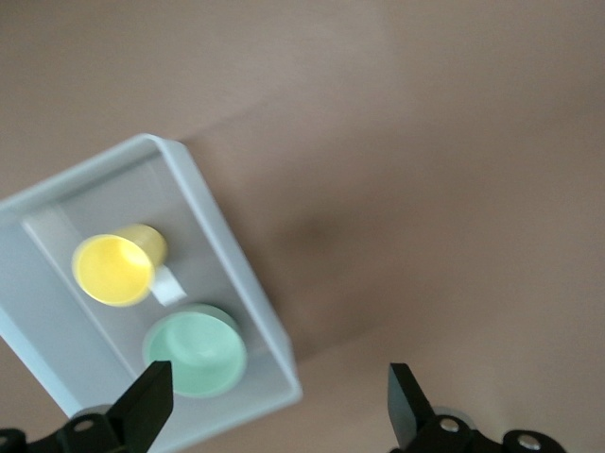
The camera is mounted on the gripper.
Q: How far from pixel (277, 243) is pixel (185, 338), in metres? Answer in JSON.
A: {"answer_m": 0.185}
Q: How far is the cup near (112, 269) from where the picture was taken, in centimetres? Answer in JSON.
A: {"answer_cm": 41.4}
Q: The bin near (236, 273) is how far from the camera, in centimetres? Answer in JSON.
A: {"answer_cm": 38.5}
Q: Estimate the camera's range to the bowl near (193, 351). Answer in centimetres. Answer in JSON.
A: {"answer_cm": 50.2}
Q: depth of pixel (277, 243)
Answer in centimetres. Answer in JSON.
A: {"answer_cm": 46.6}
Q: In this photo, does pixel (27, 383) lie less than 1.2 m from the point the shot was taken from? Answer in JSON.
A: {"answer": true}
